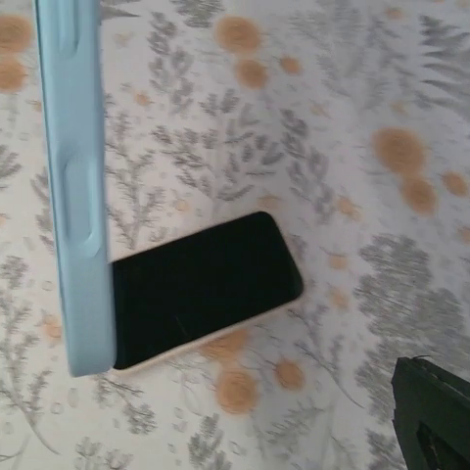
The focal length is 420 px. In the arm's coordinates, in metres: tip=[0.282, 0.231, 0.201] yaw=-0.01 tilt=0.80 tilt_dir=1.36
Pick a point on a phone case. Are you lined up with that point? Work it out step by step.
Phone case: at (190, 347)
Spot straight below the gripper: (142, 387)
Error right in the picture ≈ 0.032 m
Error up in the picture ≈ 0.025 m
Picture right, in the arm's axes = (cos(yaw), sin(yaw)) = (cos(-0.01), sin(-0.01)) = (1.000, -0.010)
Picture up, in the arm's axes = (-sin(yaw), cos(yaw)) = (0.010, 1.000)
Move = error right × picture right + error up × picture up = 0.032 × (1.000, -0.010) + 0.025 × (0.010, 1.000) = (0.032, 0.025) m
Target = tip + move = (0.282, 0.231) + (0.032, 0.025) = (0.314, 0.256) m
Distance to move = √(0.032² + 0.025²) = 0.041 m
Lined up (within 0.02 m)? 0.041 ≥ 0.02, so no
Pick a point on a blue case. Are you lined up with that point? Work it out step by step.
Blue case: at (71, 70)
Spot straight below the gripper: (142, 387)
Error right in the picture ≈ -0.031 m
Error up in the picture ≈ 0.065 m
Picture right, in the arm's axes = (cos(yaw), sin(yaw)) = (cos(-0.01), sin(-0.01)) = (1.000, -0.010)
Picture up, in the arm's axes = (-sin(yaw), cos(yaw)) = (0.010, 1.000)
Move = error right × picture right + error up × picture up = -0.031 × (1.000, -0.010) + 0.065 × (0.010, 1.000) = (-0.030, 0.065) m
Target = tip + move = (0.282, 0.231) + (-0.030, 0.065) = (0.252, 0.296) m
Distance to move = √((-0.030)² + 0.065²) = 0.072 m
Lined up (within 0.02 m)? 0.072 ≥ 0.02, so no
